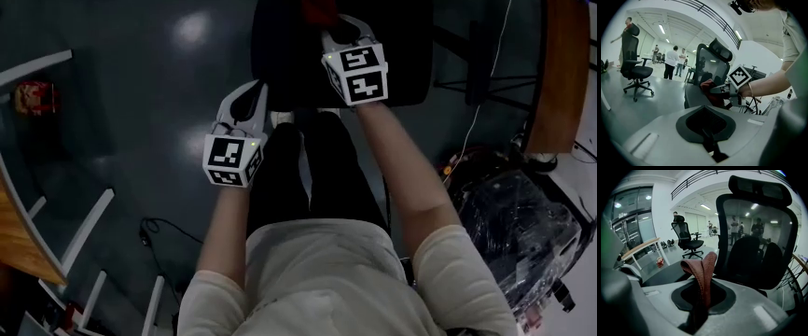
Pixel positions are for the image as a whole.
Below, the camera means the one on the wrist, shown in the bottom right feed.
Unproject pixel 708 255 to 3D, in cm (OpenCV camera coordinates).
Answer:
(0.8, 0.4, 10.7)

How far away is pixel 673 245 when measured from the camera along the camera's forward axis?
101.21 inches

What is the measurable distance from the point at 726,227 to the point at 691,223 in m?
4.807

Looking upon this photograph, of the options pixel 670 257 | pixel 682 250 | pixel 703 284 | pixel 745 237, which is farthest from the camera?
pixel 682 250

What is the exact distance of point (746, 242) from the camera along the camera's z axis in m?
0.188

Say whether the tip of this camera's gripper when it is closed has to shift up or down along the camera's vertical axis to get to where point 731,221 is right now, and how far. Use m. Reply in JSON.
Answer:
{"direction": "up", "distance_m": 0.220}

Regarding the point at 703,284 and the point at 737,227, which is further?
the point at 737,227

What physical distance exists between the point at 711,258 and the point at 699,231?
18.298ft

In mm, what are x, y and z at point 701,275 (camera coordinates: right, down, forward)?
(-6, 42, 89)

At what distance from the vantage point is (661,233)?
2263mm

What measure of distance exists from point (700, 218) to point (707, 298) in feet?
19.805

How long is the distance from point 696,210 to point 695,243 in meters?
4.815

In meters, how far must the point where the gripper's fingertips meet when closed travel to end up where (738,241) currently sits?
0.229

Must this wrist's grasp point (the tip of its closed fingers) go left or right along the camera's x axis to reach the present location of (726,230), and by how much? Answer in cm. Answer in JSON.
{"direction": "right", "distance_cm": 11.7}

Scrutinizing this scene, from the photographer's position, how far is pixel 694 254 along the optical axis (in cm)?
130.2

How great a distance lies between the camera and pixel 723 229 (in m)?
0.232

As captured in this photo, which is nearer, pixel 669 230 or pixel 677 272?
pixel 677 272

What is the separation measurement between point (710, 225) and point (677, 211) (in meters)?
3.045

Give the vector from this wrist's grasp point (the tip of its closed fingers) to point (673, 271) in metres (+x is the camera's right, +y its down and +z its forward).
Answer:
(-0.085, 0.000, 0.020)

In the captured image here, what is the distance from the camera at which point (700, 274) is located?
0.088m

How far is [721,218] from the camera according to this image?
22.4cm

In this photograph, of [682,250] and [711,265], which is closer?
[711,265]

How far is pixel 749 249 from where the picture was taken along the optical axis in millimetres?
186

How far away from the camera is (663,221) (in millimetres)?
2104

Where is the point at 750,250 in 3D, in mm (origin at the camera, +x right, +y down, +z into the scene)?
(215, -18, 185)

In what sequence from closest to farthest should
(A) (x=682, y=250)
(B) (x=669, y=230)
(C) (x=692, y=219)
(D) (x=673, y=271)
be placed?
(D) (x=673, y=271)
(A) (x=682, y=250)
(B) (x=669, y=230)
(C) (x=692, y=219)

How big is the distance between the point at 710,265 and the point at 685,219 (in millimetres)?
4576
